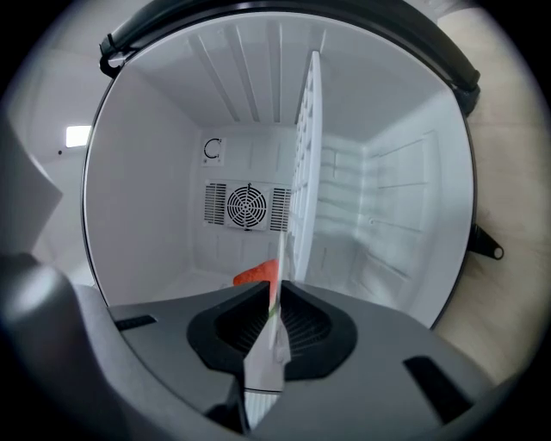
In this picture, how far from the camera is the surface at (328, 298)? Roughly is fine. 7 centimeters.
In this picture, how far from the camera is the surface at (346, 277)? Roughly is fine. 28 centimeters.
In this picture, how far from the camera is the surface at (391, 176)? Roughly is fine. 17 centimeters.
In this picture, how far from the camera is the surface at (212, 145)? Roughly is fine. 25 centimeters.
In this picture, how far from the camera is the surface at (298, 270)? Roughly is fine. 11 centimeters.
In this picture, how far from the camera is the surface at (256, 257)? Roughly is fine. 28 centimeters.
